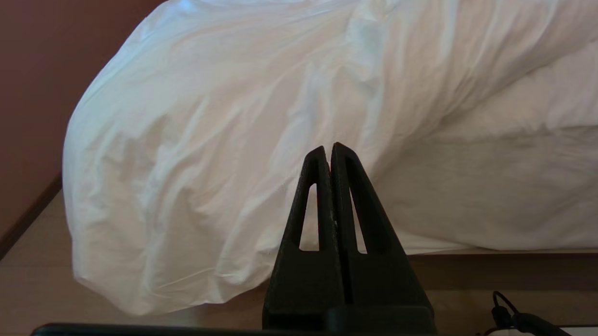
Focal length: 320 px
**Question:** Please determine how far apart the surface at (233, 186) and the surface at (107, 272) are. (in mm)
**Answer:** That's roughly 223 mm.

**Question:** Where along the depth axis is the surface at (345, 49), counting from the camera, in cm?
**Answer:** The surface at (345, 49) sits about 39.4 cm away.

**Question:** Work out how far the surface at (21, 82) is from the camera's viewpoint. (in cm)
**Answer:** It's about 117.9 cm away.

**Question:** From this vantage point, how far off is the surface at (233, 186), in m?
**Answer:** It's about 0.367 m away.

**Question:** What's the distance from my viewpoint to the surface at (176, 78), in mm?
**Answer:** Roughly 447 mm from the viewpoint.

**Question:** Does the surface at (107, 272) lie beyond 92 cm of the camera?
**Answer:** No.

